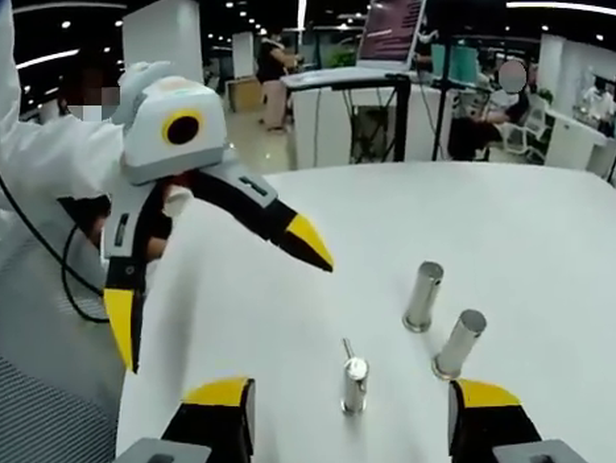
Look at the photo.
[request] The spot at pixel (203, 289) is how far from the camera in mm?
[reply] 284 mm
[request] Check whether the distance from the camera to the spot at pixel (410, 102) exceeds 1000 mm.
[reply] Yep
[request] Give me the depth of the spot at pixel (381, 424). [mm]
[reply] 157 mm
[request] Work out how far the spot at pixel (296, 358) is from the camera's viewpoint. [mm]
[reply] 210 mm
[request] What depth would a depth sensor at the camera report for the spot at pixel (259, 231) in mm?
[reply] 219 mm
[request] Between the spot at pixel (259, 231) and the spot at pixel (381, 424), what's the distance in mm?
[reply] 169 mm
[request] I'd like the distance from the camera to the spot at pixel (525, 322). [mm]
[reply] 204 mm
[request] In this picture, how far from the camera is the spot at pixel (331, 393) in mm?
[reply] 181 mm
